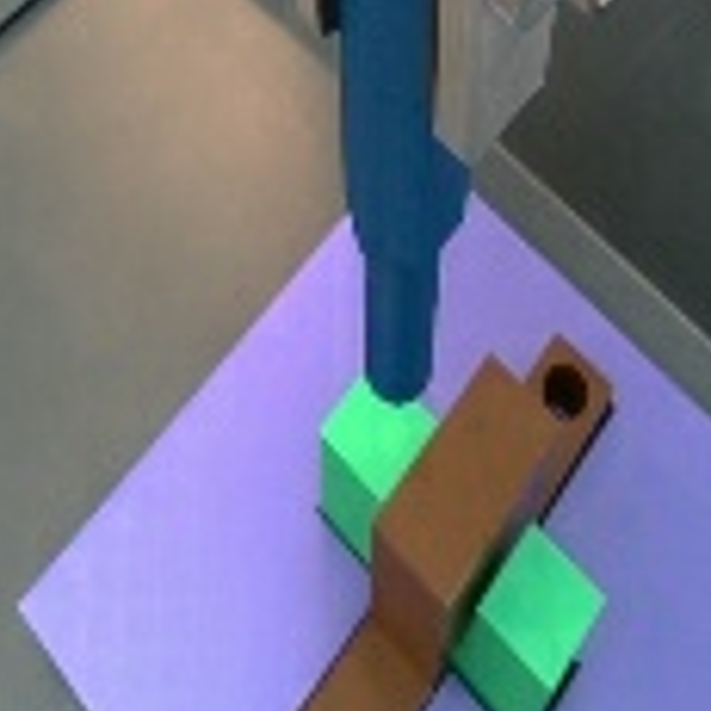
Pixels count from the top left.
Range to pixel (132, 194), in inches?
Approx. 19.8in.
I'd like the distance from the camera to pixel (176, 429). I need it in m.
Approx. 0.397m.
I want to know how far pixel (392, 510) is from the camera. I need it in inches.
Approx. 11.9in.
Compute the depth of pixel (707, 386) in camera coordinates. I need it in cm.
Approx. 46.6cm.
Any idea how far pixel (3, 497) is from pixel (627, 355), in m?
Approx. 0.282m.
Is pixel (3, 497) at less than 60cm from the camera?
Yes.
